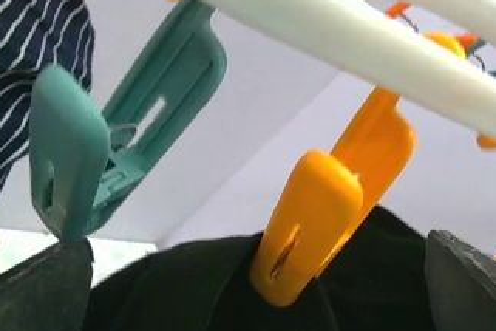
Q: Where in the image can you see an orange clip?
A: (314, 221)
